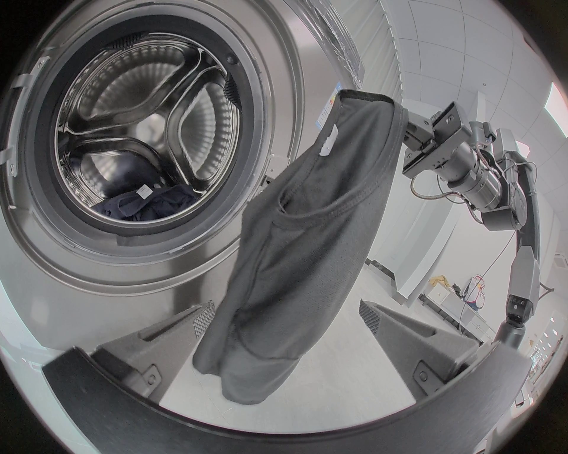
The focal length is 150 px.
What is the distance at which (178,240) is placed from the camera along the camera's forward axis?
0.201 metres

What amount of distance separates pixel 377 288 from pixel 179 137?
1.894 m

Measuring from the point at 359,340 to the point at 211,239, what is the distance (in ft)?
2.635

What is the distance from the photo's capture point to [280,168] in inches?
10.24

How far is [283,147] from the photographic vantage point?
23.9 centimetres

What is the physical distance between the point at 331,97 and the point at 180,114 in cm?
36.4

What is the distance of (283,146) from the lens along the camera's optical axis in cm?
23.7

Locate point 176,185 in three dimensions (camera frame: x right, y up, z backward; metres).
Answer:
(-0.259, 0.100, -0.319)

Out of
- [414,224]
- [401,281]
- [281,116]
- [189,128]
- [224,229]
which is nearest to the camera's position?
[281,116]

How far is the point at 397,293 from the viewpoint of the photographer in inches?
50.79

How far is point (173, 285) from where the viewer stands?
0.732 ft

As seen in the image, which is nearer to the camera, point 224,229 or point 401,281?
point 224,229

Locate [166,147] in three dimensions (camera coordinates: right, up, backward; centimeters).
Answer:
(-31.0, 21.0, -31.7)

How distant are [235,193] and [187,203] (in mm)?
206

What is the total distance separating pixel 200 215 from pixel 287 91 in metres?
0.240

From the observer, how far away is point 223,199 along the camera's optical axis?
8.95 inches

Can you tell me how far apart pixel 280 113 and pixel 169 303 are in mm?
382

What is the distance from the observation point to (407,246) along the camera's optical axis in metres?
1.958

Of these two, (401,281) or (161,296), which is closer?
(161,296)

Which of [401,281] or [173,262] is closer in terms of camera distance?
[173,262]

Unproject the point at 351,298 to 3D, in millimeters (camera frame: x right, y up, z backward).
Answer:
(478, -512, -976)

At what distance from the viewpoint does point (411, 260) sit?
159.8 centimetres

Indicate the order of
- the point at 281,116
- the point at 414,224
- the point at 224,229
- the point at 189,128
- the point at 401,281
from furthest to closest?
the point at 414,224 > the point at 401,281 > the point at 189,128 > the point at 224,229 > the point at 281,116
